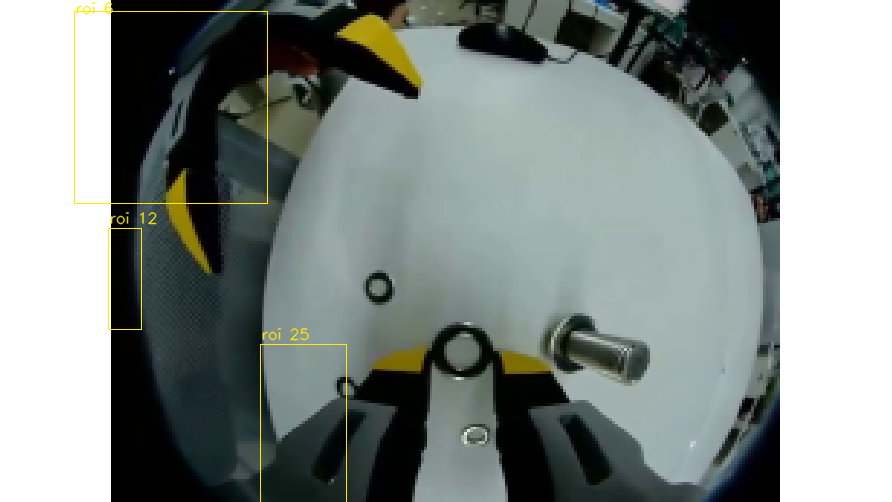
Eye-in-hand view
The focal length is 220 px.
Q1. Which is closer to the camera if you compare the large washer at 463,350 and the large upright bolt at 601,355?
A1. The large upright bolt.

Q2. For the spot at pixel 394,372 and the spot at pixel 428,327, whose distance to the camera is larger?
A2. The spot at pixel 428,327.

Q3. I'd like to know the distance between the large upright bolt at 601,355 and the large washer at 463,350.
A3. 7.8 cm.

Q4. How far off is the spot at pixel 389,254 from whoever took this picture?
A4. 13.5 cm.

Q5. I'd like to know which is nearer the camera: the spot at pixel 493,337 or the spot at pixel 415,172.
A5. The spot at pixel 493,337.

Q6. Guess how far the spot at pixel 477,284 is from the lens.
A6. 13.1 cm.

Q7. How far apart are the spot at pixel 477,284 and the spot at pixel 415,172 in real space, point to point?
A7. 8.7 cm.

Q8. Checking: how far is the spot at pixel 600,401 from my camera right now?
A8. 11.2 cm.

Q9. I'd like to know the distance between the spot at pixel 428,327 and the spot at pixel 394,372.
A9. 4.9 cm.

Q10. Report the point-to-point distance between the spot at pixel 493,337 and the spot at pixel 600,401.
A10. 10.6 cm.

